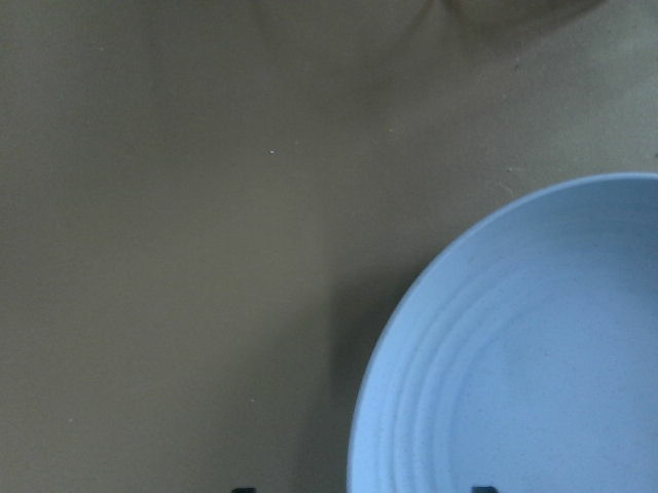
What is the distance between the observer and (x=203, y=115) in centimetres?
20.2

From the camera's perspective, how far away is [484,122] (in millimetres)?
211

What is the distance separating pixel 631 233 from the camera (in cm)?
20.2

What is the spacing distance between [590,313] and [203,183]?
0.176m

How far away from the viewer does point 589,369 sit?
8.14 inches

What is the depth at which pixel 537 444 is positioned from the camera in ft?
0.667

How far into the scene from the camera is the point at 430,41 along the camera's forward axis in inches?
8.29

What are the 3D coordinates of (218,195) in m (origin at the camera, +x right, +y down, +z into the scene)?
(-0.047, -0.023, 0.201)

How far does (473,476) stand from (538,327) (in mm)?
69

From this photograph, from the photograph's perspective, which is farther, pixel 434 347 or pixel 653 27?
pixel 653 27

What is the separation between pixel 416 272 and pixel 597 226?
0.255 feet

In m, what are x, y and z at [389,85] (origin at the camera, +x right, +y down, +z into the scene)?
(0.026, -0.071, 0.208)

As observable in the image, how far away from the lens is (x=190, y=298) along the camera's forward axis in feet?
0.649

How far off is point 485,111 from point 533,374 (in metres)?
0.116

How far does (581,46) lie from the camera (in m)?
0.216

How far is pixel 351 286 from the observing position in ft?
0.667

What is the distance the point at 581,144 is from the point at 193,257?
0.177m

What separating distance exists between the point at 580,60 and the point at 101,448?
0.265m

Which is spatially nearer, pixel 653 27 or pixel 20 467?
pixel 20 467

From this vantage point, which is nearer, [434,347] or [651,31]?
[434,347]

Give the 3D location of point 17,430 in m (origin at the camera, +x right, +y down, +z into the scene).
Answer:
(-0.125, 0.073, 0.190)
